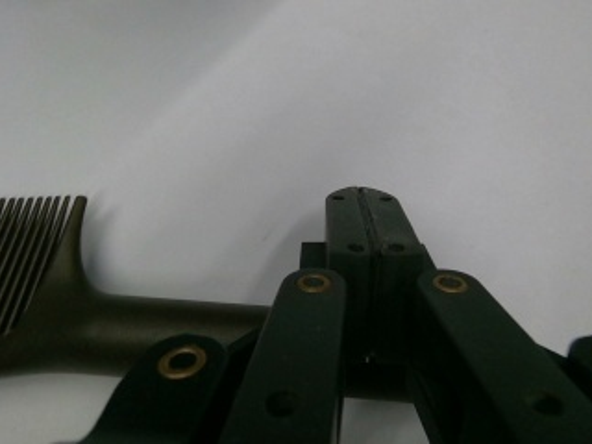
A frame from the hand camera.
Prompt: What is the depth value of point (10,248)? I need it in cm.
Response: 10.5

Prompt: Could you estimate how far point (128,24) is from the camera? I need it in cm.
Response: 14.3

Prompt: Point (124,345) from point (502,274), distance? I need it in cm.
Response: 9.4

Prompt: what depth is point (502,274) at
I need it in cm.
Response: 10.5

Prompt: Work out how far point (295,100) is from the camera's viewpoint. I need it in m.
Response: 0.128

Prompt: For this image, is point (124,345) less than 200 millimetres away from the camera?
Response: Yes

